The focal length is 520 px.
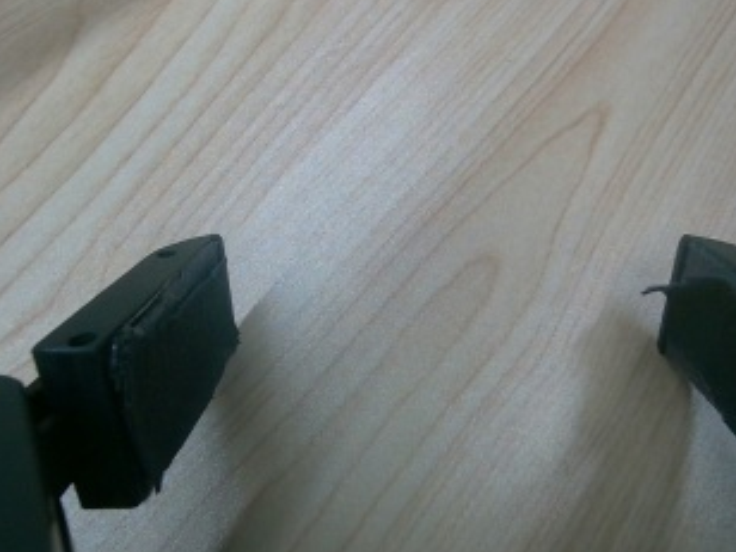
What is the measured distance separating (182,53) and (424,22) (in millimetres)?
62

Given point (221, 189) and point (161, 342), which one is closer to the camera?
point (161, 342)

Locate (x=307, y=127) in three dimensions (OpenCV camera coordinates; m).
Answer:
(-0.014, -0.035, 0.122)

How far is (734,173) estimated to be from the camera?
110 millimetres

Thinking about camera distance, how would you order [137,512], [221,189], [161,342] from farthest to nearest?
[221,189], [137,512], [161,342]

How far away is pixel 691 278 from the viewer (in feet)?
0.262

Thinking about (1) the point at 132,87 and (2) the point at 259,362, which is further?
(1) the point at 132,87

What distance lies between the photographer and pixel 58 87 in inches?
5.21

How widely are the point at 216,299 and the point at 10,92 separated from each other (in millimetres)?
92

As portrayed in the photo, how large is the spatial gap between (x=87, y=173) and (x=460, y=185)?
0.274ft

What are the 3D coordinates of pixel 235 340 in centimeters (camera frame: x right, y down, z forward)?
(-2.5, 1.2, 10.0)

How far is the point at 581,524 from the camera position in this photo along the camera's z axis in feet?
0.276

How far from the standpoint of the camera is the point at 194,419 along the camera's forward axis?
0.077 m

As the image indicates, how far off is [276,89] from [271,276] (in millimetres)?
50

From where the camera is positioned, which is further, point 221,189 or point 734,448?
point 221,189

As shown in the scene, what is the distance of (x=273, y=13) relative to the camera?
13.9cm

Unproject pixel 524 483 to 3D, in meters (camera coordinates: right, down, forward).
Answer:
(0.027, 0.036, 0.088)

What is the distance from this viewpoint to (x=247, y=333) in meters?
0.103

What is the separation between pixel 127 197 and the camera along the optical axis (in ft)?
0.386

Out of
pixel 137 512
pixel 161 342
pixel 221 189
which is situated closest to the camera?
pixel 161 342

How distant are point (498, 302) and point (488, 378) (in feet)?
0.051

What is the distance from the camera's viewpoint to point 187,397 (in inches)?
3.02
